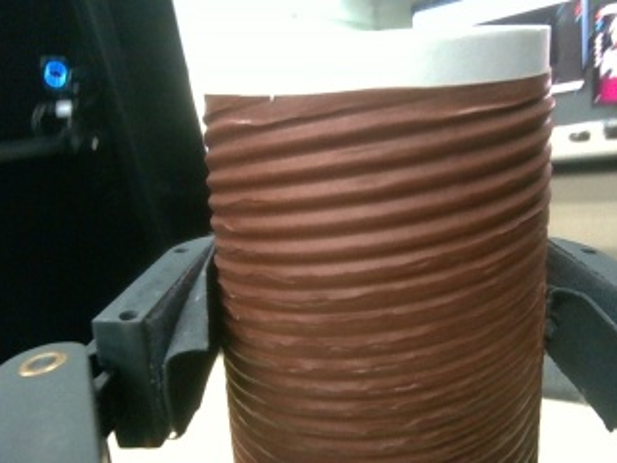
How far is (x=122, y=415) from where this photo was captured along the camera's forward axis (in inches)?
2.72

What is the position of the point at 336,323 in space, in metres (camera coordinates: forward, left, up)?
(0.063, -0.004, -0.014)

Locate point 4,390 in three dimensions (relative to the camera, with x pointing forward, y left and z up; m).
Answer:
(0.058, 0.040, -0.021)

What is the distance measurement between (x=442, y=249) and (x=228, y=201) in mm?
34

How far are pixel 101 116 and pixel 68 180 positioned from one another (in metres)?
0.239

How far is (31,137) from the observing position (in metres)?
1.339

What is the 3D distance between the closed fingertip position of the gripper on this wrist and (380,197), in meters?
0.055

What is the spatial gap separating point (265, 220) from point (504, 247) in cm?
3.7

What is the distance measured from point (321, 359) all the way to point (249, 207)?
0.026 m

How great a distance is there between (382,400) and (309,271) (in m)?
0.024

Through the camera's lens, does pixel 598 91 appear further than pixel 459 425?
Yes

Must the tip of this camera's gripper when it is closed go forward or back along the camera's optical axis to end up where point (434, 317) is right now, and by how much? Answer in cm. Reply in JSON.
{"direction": "back", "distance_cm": 4.9}

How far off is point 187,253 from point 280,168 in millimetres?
36

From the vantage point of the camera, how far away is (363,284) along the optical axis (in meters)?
0.061

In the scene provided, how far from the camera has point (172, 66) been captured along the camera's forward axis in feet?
4.733

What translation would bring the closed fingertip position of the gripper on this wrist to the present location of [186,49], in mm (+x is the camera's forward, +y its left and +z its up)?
(1308, 420, 611)

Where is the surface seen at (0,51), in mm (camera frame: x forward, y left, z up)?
(1269, 880, 519)

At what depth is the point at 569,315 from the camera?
7.9 centimetres

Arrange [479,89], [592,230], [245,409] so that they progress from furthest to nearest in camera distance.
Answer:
[592,230] → [245,409] → [479,89]

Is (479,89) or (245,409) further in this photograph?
(245,409)

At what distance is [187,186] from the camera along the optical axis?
5.180 feet

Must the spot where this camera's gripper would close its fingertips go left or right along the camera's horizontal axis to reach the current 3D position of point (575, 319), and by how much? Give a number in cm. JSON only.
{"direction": "right", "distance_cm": 3.4}

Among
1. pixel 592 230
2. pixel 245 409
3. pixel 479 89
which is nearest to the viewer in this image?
pixel 479 89

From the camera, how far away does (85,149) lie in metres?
1.424

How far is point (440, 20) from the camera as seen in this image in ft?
6.096

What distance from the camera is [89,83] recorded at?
142.6cm

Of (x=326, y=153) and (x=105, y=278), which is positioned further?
(x=105, y=278)
